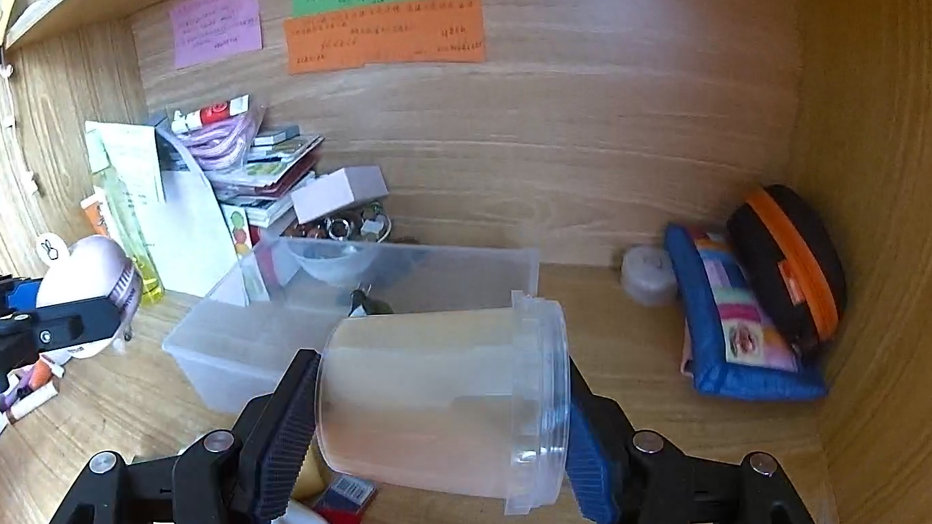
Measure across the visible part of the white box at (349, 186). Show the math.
Physical size: about 9.6 cm
Opposite edges: (293, 205), (382, 176)
Size in pixels = sqrt((382 - 293)^2 + (205 - 176)^2) = 94 px
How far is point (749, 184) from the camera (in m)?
0.328
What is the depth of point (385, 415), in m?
0.100
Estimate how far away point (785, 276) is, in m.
0.224
